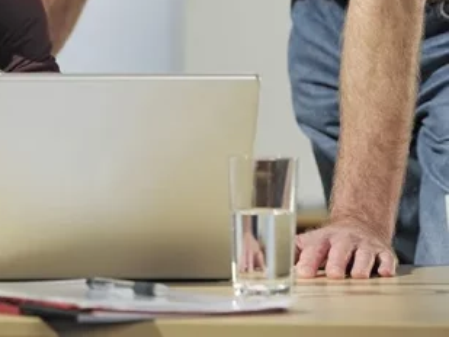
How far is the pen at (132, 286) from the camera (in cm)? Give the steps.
Opposite edges: (84, 281), (168, 292)
Real size across the line of sight: about 9.9 cm
Size in pixels = sqrt((168 - 84)^2 + (292 - 281)^2) = 85 px
Focal length: about 3410 px
Distance = focal length * real size / size in pixels = 3410 * 9.9 / 85 = 397.2 cm
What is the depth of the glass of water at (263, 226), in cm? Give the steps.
Opposite edges: (264, 158), (263, 294)
Real size across the line of sight: about 16.3 cm
Size in pixels = sqrt((264 - 263)^2 + (294 - 158)^2) = 136 px
Distance = focal length * real size / size in pixels = 3410 * 16.3 / 136 = 408.7 cm
